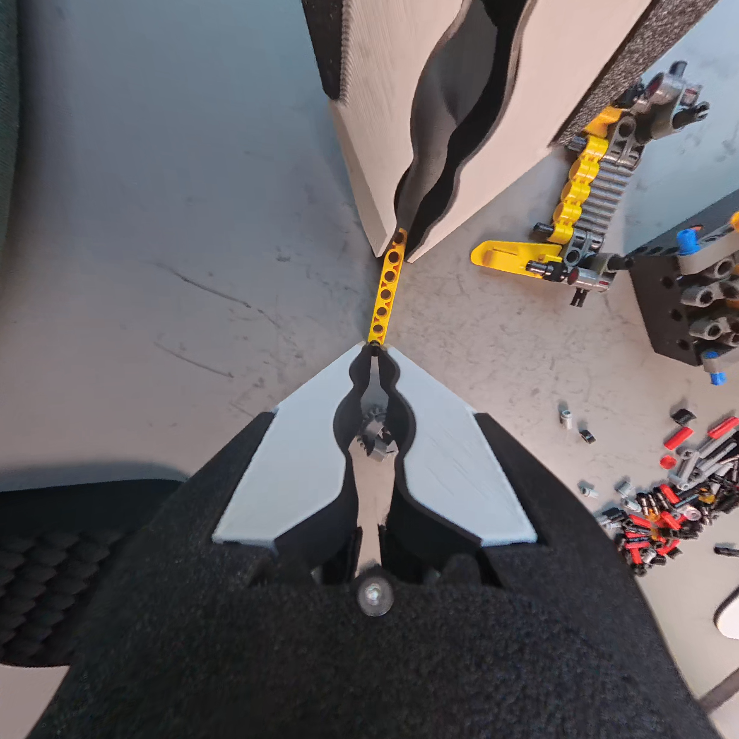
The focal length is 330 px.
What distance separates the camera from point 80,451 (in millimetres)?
179

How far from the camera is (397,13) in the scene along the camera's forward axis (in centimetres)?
7.1

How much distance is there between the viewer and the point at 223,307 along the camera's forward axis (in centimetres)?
15.7

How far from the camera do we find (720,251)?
0.123m

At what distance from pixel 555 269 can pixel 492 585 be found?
0.424 ft

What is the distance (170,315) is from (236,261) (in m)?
0.040

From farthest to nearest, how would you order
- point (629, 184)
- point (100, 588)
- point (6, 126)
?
point (100, 588)
point (629, 184)
point (6, 126)

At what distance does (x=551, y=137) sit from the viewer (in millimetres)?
93

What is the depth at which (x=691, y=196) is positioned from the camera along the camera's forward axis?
14.6cm

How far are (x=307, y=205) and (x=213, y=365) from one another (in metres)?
0.087

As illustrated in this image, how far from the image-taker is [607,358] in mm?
172

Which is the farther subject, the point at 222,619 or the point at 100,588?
the point at 100,588

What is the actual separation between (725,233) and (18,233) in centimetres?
27.9

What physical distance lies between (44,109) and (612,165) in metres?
0.218

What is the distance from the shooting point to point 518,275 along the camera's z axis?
0.156 metres

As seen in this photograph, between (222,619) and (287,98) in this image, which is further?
(287,98)

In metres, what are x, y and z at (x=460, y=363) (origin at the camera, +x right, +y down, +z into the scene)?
(0.047, -0.003, 0.170)

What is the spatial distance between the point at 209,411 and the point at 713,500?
0.308 metres

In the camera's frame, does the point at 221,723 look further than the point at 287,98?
No

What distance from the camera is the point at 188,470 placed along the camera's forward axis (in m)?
0.186

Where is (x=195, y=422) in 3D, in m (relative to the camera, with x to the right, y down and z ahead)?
(-0.092, 0.028, 0.177)

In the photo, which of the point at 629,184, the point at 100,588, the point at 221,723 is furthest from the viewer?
the point at 100,588

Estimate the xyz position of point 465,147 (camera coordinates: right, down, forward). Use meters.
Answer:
(0.028, -0.065, 0.099)
